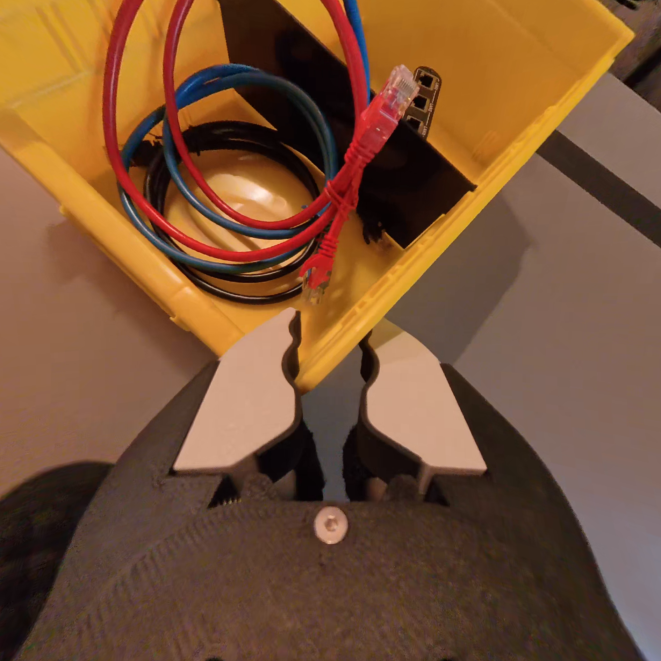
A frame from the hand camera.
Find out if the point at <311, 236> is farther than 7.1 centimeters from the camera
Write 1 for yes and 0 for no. 1
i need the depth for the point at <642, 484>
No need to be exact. 21 centimeters
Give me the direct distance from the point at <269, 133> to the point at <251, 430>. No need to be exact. 21 centimeters
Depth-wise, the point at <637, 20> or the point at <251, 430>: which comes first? The point at <251, 430>
